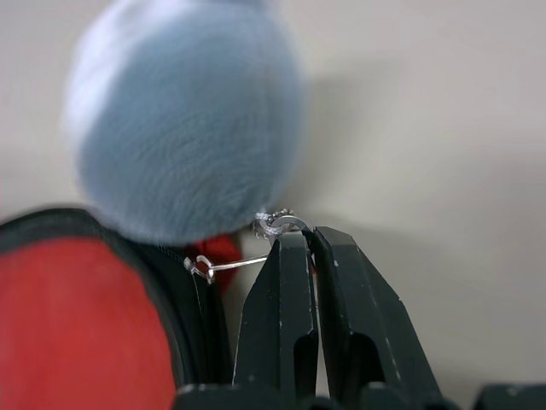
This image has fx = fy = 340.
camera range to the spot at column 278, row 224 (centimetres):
9.9
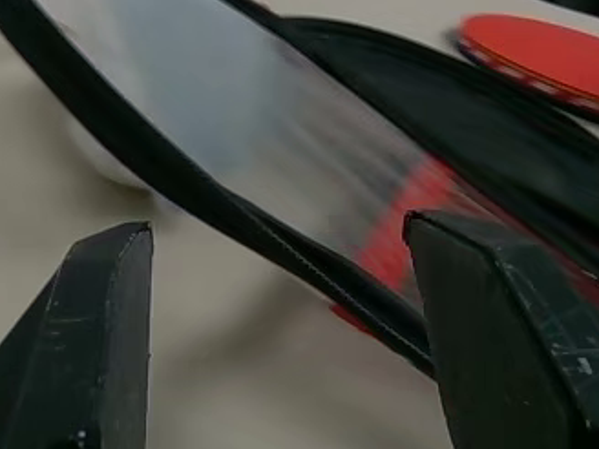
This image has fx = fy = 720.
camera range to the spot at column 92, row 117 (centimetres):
12.3
